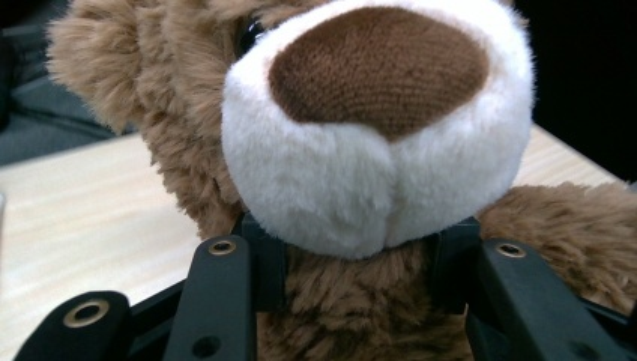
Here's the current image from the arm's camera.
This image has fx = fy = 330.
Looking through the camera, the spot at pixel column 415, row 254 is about 7.9 cm away.
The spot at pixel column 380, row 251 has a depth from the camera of 7.9 cm.
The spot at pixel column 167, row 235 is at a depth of 27.8 cm.
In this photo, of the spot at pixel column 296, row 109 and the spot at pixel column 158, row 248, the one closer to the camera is the spot at pixel column 296, row 109.
